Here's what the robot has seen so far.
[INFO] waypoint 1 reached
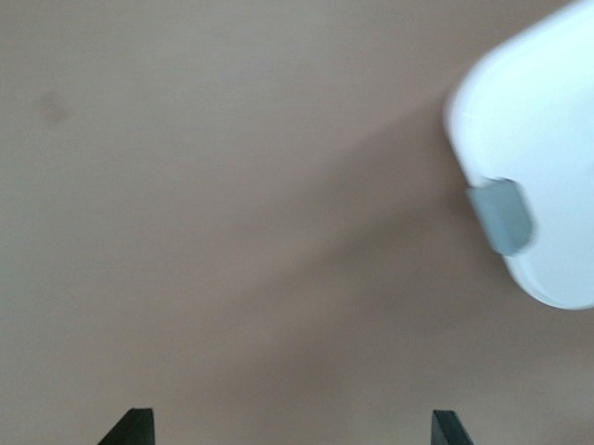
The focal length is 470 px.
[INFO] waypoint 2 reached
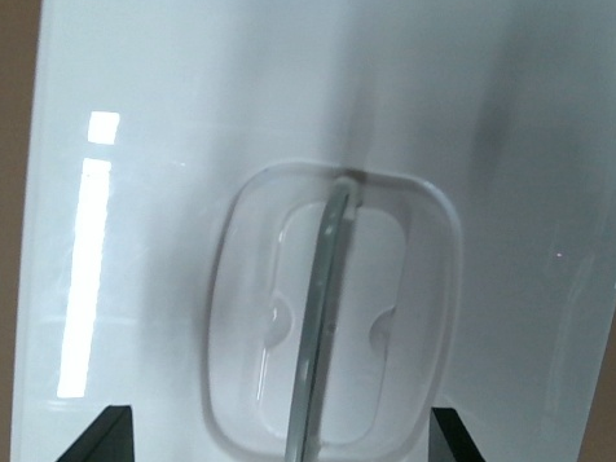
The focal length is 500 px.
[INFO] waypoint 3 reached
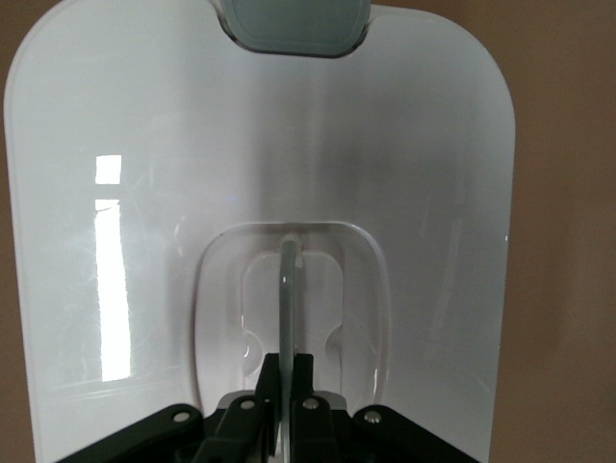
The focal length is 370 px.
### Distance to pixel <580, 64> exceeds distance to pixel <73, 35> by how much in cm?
20.5 cm.

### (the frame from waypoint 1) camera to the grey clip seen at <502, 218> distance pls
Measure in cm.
37.7 cm.

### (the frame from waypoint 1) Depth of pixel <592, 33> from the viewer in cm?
34.0 cm.

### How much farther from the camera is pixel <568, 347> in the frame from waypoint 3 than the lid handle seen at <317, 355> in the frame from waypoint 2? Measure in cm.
19.8 cm.

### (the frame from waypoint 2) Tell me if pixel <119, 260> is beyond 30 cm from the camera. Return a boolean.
False

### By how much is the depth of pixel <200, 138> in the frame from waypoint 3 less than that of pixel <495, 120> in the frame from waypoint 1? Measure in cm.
18.1 cm.

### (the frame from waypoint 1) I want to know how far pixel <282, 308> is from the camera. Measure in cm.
56.0 cm.

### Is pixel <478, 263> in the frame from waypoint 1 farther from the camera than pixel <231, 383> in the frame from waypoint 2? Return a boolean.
True

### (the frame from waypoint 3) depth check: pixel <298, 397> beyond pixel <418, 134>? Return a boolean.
False

